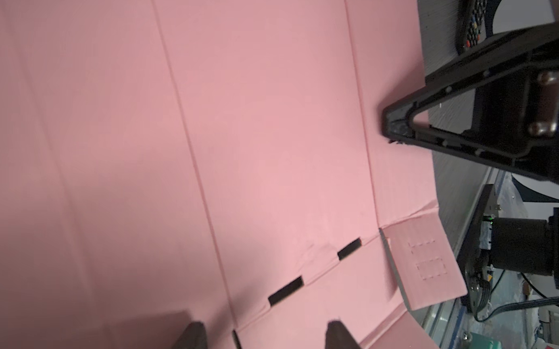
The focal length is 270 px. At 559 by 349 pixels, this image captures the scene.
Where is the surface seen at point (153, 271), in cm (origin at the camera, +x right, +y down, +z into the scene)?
(-4.1, 2.9, 8.3)

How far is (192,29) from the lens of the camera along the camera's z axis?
0.301 ft

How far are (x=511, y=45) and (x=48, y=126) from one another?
18.3cm

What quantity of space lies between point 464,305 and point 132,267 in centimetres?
37.5

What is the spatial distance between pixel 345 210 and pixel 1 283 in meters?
0.134

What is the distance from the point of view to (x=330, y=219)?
0.462 ft

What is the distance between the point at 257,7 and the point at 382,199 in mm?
119

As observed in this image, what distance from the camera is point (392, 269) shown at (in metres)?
0.182

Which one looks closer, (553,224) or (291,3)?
(291,3)

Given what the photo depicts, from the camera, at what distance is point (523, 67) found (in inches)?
5.24

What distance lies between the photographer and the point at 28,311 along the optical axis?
0.205ft

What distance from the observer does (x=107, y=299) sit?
0.244ft

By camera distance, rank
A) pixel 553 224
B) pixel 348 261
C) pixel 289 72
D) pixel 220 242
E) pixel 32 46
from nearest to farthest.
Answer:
pixel 32 46 → pixel 220 242 → pixel 289 72 → pixel 348 261 → pixel 553 224

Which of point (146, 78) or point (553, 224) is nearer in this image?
point (146, 78)

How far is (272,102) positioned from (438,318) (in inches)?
10.86

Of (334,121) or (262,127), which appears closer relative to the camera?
(262,127)

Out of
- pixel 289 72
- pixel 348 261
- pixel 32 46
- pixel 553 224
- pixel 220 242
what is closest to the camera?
pixel 32 46

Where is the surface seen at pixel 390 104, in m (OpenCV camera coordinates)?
(0.064, -0.038, 0.164)

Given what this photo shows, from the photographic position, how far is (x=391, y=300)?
18.2 centimetres

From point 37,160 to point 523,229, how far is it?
0.448 metres

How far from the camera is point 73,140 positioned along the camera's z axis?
7.0 cm

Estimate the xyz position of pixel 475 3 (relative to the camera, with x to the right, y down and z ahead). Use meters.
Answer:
(0.246, -0.202, 0.364)

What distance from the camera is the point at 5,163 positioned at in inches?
2.38
